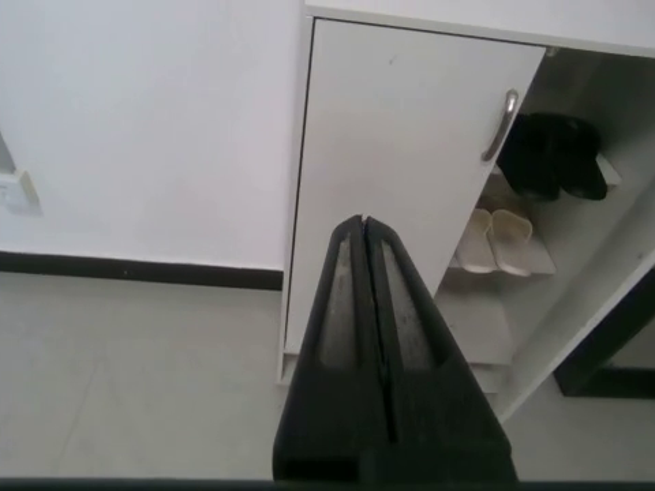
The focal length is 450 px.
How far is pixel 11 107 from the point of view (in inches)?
30.48

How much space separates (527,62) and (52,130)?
0.782 m

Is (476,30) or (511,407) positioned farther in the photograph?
(511,407)

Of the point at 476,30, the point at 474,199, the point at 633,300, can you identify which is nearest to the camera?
the point at 476,30

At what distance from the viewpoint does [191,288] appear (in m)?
1.078

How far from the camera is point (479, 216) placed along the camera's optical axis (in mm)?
838

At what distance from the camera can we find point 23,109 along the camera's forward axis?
776mm

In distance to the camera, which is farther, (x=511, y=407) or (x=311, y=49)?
(x=511, y=407)

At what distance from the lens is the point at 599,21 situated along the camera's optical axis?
494 mm

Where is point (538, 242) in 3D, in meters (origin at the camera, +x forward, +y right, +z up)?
(0.862, 0.407, 0.007)

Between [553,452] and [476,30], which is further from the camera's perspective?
[553,452]

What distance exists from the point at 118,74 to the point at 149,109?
72 mm

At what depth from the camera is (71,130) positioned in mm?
804

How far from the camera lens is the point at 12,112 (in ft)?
2.560

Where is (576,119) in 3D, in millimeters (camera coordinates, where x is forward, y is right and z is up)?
(709, 396, 201)

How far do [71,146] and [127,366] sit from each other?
1.491 feet

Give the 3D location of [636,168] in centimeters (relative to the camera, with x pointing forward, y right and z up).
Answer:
(63.3, 44.0, 11.0)

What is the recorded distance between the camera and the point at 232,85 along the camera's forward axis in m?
0.751

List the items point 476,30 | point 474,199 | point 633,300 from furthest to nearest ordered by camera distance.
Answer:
point 633,300 → point 474,199 → point 476,30

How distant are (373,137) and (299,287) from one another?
277 mm

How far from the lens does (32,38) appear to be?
0.695m

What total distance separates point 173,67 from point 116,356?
60.4 cm

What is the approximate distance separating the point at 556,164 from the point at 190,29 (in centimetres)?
58.6
